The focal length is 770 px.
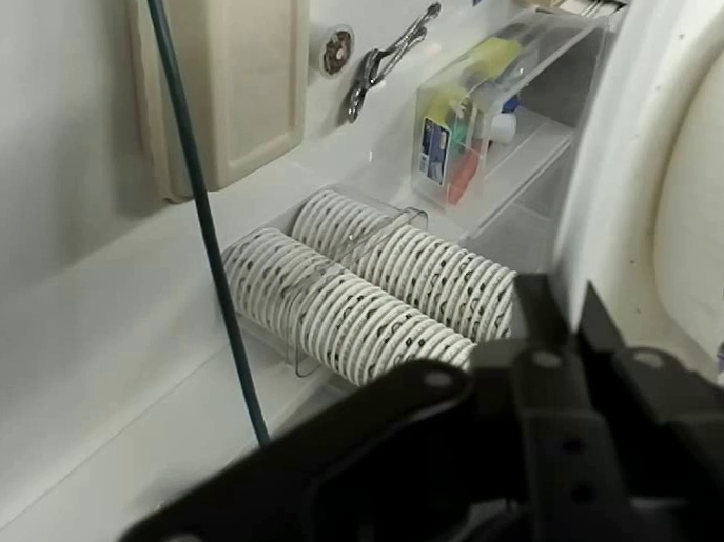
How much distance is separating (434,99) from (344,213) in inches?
8.81

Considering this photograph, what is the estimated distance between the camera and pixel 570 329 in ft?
0.47

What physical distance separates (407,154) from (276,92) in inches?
16.00

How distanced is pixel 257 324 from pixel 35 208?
256 millimetres

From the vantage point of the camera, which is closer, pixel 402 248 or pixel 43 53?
pixel 43 53

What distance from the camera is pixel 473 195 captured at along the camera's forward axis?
1.06 meters

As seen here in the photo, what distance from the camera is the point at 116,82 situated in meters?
0.56

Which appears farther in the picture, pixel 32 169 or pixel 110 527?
pixel 110 527

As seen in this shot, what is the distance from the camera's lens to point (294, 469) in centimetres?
10.0

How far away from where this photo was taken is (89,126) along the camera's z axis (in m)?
0.56

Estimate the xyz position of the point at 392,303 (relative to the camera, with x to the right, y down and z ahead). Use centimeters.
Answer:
(2.9, 3.0, 71.2)

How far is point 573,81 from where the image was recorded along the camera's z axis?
1.13 metres

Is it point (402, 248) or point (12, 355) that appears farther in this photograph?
point (402, 248)

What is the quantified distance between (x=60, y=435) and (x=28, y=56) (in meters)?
0.34

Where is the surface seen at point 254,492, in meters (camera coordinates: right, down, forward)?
(-0.013, 0.027, 0.096)

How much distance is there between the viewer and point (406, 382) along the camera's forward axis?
11.8 cm

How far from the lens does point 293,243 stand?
2.536 feet

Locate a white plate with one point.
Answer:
(633, 140)
